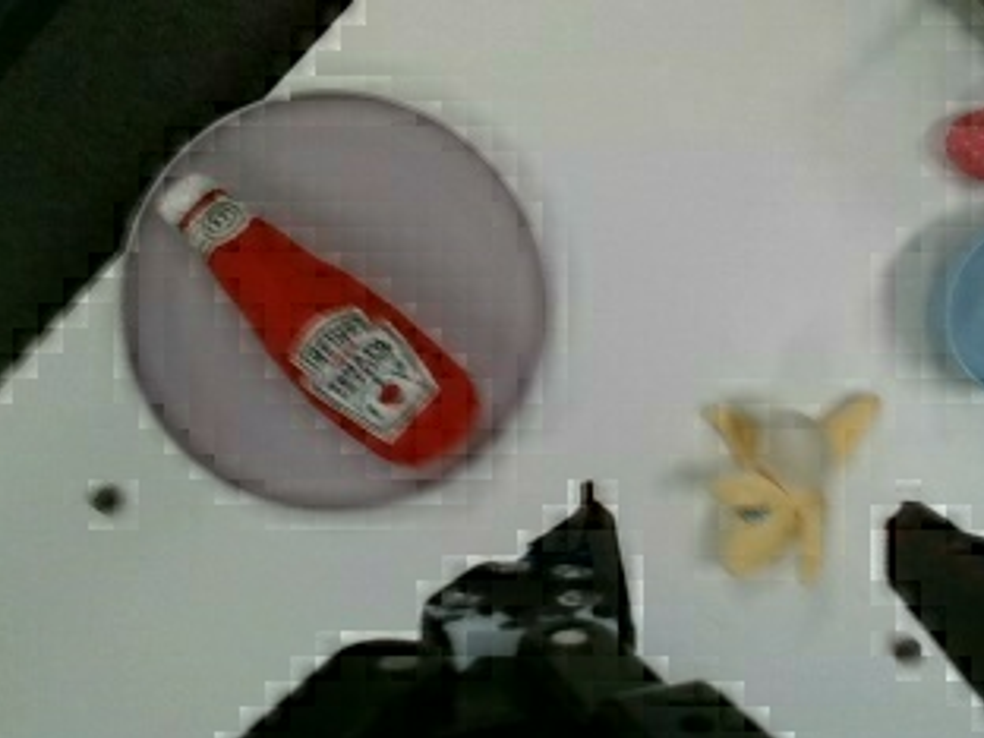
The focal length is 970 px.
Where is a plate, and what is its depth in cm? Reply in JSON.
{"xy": [187, 395], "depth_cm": 56.3}
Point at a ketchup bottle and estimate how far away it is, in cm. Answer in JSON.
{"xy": [320, 351], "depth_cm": 54.7}
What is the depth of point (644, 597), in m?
0.582
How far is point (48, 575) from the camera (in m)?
0.567
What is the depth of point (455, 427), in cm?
55.5
